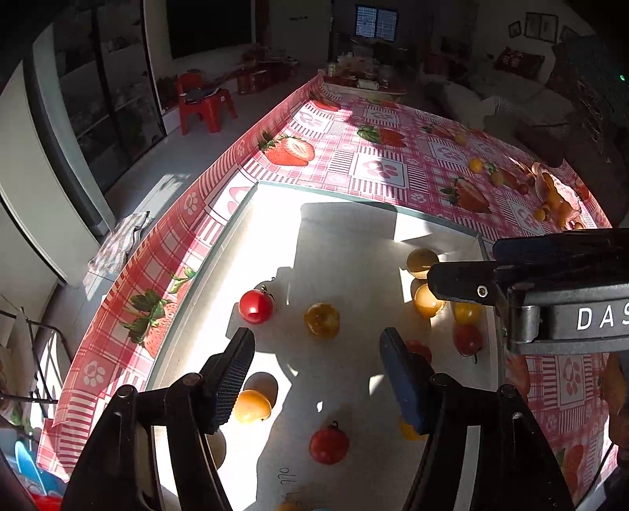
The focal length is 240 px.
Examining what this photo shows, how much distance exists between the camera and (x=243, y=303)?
153 mm

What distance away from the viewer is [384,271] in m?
0.19

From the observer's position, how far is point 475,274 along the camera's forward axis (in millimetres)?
90

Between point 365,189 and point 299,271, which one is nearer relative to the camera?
point 299,271

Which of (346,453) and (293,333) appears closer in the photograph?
(346,453)

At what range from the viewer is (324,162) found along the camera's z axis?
291mm

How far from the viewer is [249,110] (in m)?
1.88

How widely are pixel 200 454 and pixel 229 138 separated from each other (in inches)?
73.48

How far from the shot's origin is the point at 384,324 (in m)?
0.16

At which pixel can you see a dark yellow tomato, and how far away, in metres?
(321, 319), 0.147 metres

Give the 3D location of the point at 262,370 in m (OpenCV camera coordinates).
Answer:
(-0.035, 0.064, 0.141)

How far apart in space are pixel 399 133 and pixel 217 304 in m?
0.41

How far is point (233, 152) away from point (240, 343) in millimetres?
196

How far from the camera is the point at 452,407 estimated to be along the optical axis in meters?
0.06

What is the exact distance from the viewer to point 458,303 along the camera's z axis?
0.16 metres

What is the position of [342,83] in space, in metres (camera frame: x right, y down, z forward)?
(0.180, -1.308, 1.337)

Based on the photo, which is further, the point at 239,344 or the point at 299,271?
the point at 299,271

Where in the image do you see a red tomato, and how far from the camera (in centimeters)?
(256, 306), 15.1 centimeters

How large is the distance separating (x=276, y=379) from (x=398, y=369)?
0.08m
